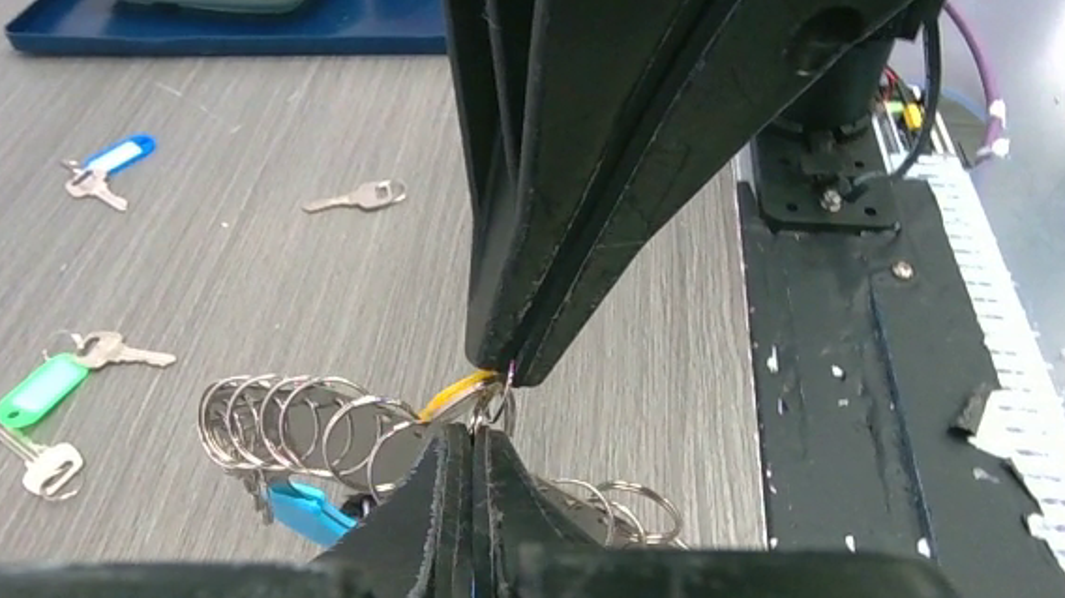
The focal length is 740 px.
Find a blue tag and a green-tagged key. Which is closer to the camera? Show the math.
Blue tag: pixel (291, 499), depth ≈ 18.8 cm
Green-tagged key: pixel (62, 372), depth ≈ 35.6 cm
Depths: 18.8 < 35.6
Closer to the camera: blue tag
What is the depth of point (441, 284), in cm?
38.4
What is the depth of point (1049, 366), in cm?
32.8
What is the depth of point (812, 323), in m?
0.35
